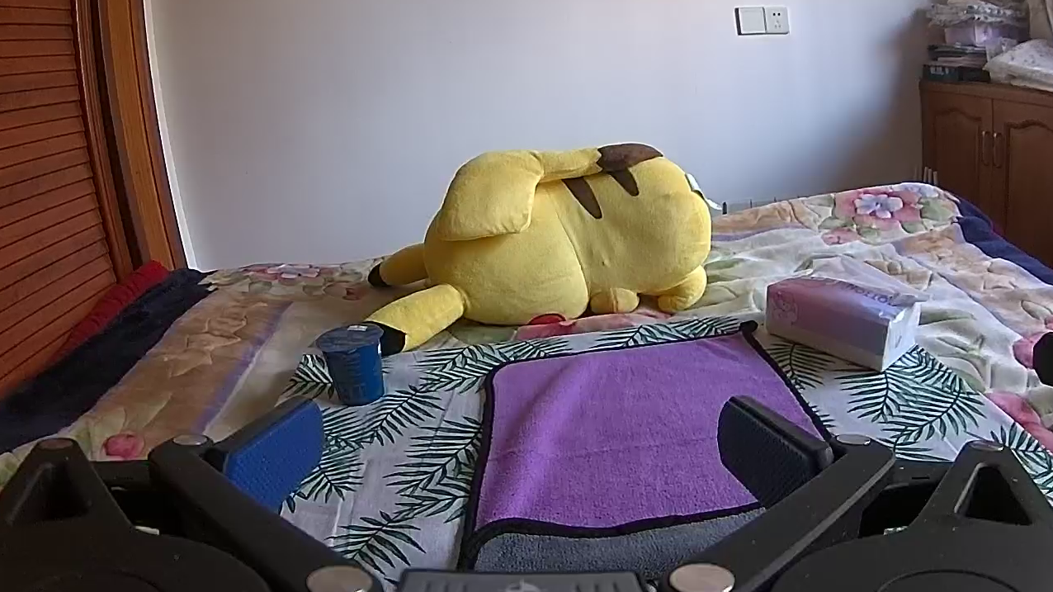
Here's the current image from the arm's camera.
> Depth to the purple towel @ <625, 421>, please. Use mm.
495 mm.
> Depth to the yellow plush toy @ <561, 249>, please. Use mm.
761 mm.
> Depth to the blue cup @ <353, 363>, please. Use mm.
558 mm.
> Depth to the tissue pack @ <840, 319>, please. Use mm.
541 mm.
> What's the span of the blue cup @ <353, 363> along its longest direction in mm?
78 mm.
